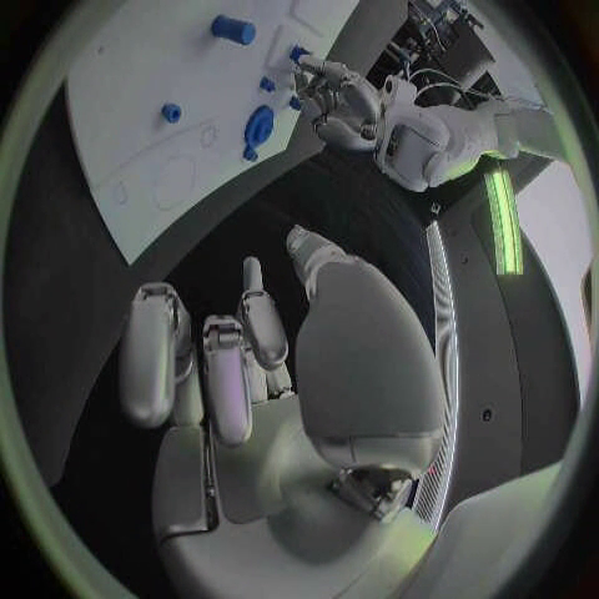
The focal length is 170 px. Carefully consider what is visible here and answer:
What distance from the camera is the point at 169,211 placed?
176 millimetres

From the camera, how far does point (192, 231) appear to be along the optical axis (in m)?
0.268

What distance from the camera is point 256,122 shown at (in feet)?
0.646

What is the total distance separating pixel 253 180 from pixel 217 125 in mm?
210

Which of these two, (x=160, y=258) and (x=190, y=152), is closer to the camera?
(x=190, y=152)

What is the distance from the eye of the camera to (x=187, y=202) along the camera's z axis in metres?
0.202

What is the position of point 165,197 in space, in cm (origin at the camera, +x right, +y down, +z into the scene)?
(-16.2, -10.1, 15.6)

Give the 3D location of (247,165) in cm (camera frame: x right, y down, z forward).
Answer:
(-9.4, -21.1, 28.1)

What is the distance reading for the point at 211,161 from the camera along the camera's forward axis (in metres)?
0.191

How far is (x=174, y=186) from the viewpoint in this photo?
0.158 metres

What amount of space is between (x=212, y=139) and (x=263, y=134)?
0.095m

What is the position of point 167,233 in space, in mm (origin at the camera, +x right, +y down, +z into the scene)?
(-197, -81, 206)

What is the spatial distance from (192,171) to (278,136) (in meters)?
0.222

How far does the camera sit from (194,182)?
7.40 inches

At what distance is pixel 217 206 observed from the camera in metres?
0.297

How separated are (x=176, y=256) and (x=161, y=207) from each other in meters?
0.119

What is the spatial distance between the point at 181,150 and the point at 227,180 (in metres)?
0.129

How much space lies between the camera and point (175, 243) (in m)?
0.240

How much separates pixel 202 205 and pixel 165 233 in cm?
8.0
